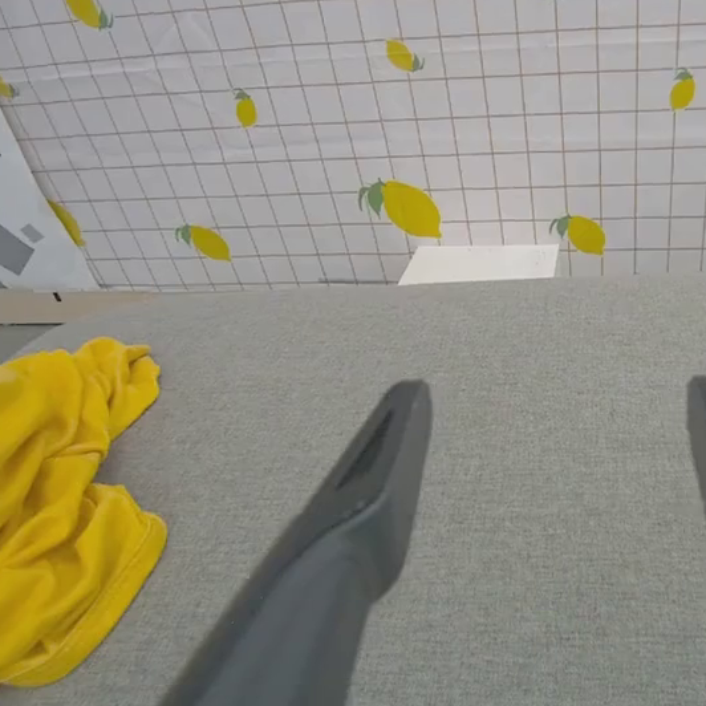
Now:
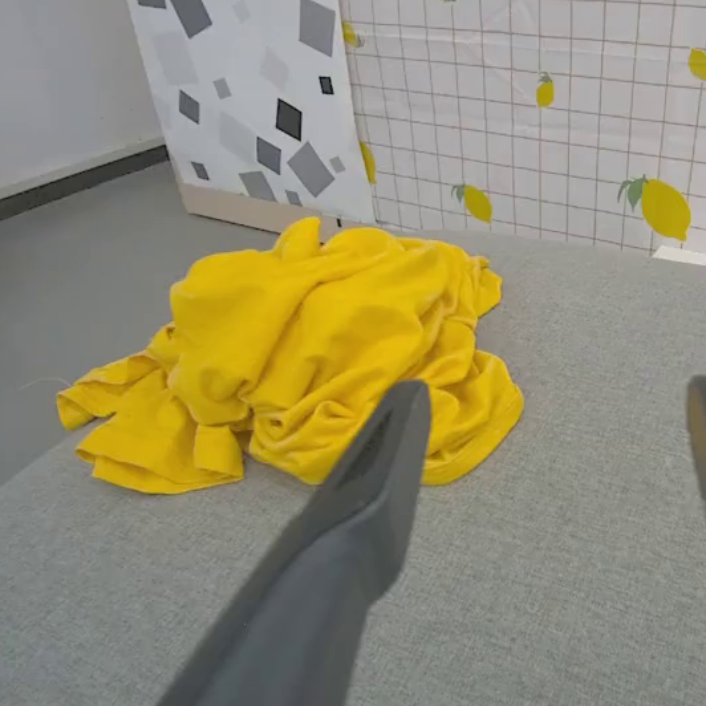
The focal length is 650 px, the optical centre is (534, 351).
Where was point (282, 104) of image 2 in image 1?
out of view
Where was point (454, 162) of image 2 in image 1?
[168, 204]
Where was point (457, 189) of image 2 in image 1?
[181, 232]
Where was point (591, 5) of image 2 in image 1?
[266, 10]
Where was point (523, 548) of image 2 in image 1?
out of view
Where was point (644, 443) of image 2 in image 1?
hidden
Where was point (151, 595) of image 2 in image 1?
out of view
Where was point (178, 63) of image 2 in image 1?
out of view
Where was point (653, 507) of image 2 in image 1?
hidden
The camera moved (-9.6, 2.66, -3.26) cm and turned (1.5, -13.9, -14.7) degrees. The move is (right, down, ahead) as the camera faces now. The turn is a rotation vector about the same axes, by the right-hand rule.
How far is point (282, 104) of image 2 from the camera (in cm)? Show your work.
Same point in image 1: out of view, so can't triangulate
Depth by eye ≈ 117.9 cm
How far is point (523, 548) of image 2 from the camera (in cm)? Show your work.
Same point in image 1: out of view, so can't triangulate
Depth by eye ≈ 26.3 cm
